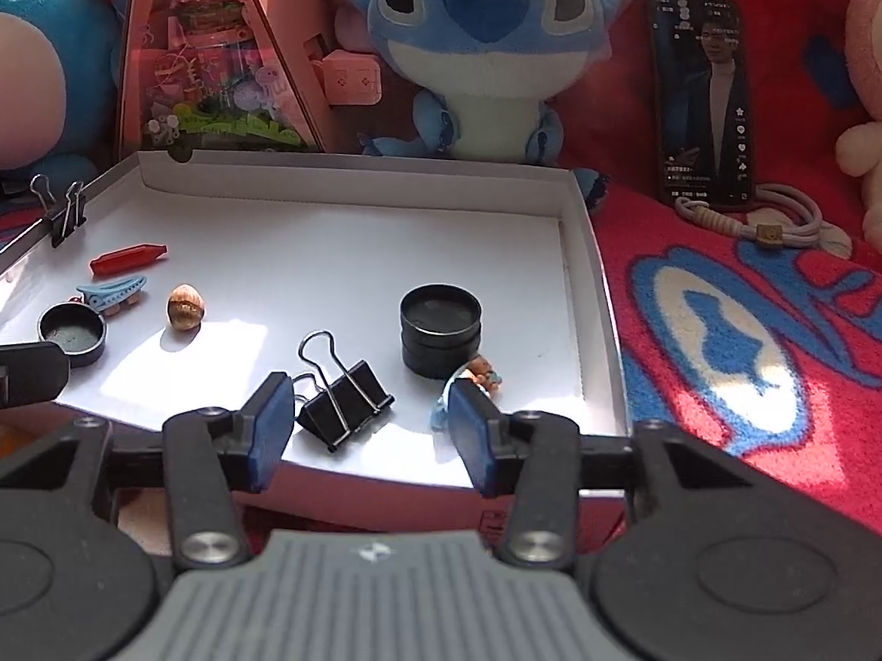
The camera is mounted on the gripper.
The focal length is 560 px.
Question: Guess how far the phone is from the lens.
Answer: Around 13.8 in.

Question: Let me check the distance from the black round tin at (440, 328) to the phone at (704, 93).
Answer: Around 11.3 in.

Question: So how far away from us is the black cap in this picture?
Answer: Around 9.3 in.

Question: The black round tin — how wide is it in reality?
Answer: Around 1.3 in.

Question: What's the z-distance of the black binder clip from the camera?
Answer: Around 8.1 in.

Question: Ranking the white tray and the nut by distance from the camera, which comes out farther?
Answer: The white tray.

